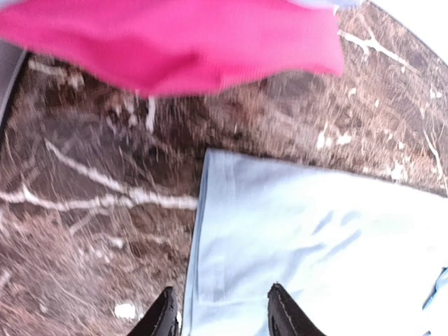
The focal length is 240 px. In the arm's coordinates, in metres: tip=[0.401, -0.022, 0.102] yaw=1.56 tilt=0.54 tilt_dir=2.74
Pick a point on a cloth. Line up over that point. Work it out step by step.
Cloth: pixel (355, 245)
Going straight down, the gripper lands at: (197, 248)
Offset right in the picture ≈ 0.150 m
Offset up in the picture ≈ -0.014 m
Picture right, in the arm's axes = (cos(yaw), sin(yaw)) = (cos(1.56), sin(1.56)) = (0.011, 1.000)
Picture up, in the arm's axes = (-sin(yaw), cos(yaw)) = (-1.000, 0.011)
Move = offset right × picture right + offset up × picture up = 0.150 × (0.011, 1.000) + (-0.014) × (-1.000, 0.011) = (0.016, 0.150) m
Goal = tip + move = (0.401, -0.022) + (0.016, 0.150) = (0.417, 0.128) m
Length of the move = √(0.016² + 0.150²) = 0.151 m
Lined up already (within 0.02 m)? 0.151 ≥ 0.02, so no
